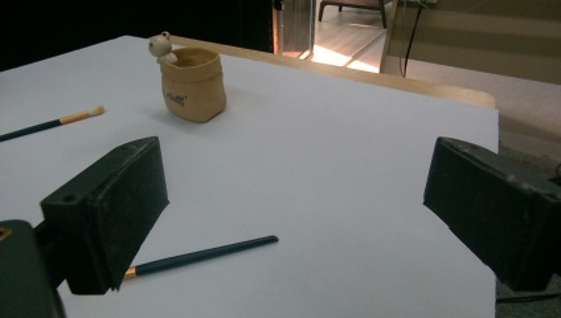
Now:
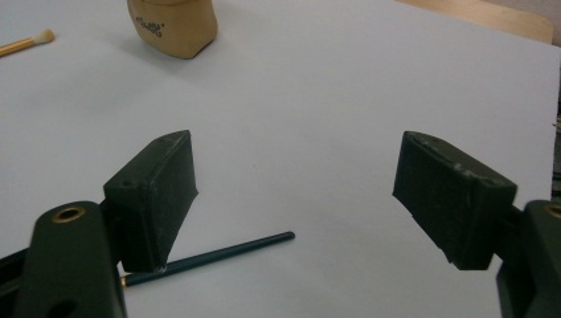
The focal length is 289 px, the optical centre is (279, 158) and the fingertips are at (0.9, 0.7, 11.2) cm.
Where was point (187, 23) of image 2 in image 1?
[203, 95]
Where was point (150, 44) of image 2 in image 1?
[174, 113]
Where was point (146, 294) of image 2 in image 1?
[148, 283]
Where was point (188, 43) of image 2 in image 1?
[203, 110]
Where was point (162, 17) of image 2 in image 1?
[185, 91]
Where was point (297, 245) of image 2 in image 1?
[280, 248]
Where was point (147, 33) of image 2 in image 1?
[173, 104]
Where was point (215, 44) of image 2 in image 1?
[224, 113]
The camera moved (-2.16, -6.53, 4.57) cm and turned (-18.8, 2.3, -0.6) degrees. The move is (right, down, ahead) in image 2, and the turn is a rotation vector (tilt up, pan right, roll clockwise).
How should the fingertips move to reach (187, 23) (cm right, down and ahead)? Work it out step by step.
Match in image 1: (203, 95)
Lens distortion: small
Without the rotation = (203, 95) rotated by (18.8, -2.3, 0.6) degrees = (180, -19)
Shift in y = -19 - 23 = -42 px
Pixels from centre = -19 - 158 = -177 px
Depth = (focal length * move down - pixels from centre * move ahead) / shift = (289 * (-6.53) - (-177) * 4.57) / (-42) = (-1887.17 - (-808.89)) / (-42) = -1078.28 / (-42) = 25.7 cm
Right of the camera: about -8.3 cm
Down from the camera: about -12.1 cm
From the fingertips = (right, down, depth) - fingertips = (-8.3, -12.1, 25.7) - (0.9, 0.7, 11.2) = (-9.2, -12.8, 14.5) cm
Between the fingers? no
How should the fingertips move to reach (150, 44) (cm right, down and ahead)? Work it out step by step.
Match in image 1: (174, 113)
Lens distortion: small
Without the rotation = (174, 113) rotated by (18.8, -2.3, 0.6) degrees = (148, 3)
Shift in y = 3 - 44 = -41 px
Pixels from centre = 3 - 158 = -155 px
Depth = (focal length * move down - pixels from centre * move ahead) / shift = (289 * (-6.53) - (-155) * 4.57) / (-41) = (-1887.17 - (-708.35)) / (-41) = -1178.82 / (-41) = 28.8 cm
Right of the camera: about -13.0 cm
Down from the camera: about -11.5 cm
From the fingertips = (right, down, depth) - fingertips = (-13.0, -11.5, 28.8) - (0.9, 0.7, 11.2) = (-13.9, -12.2, 17.6) cm
Between the fingers? no
